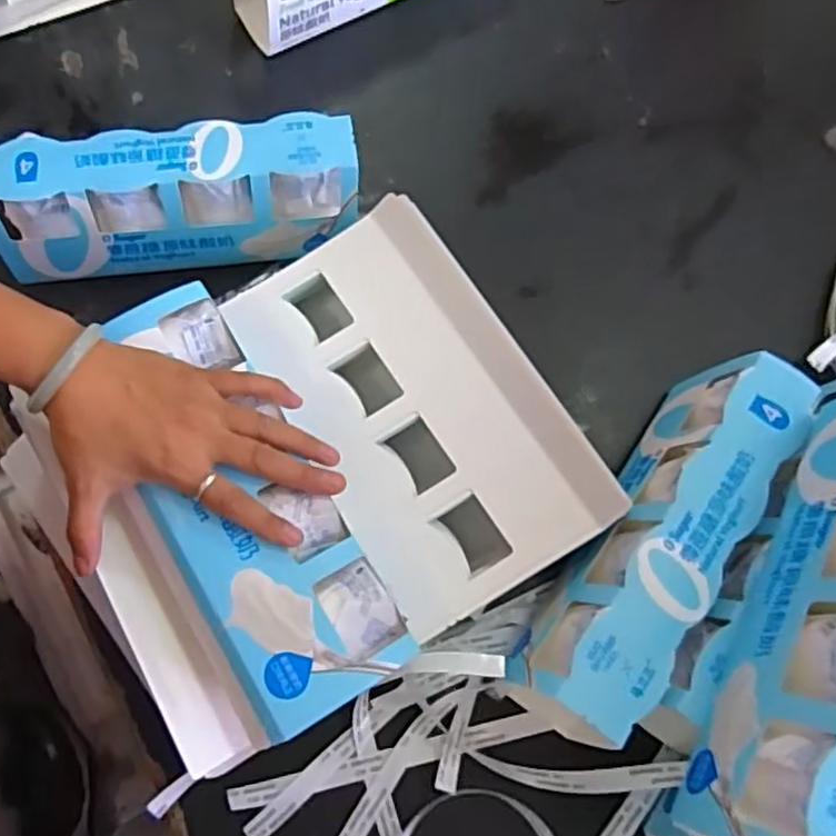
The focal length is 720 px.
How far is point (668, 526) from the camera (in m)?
0.450
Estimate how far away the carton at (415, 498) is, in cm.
47.7
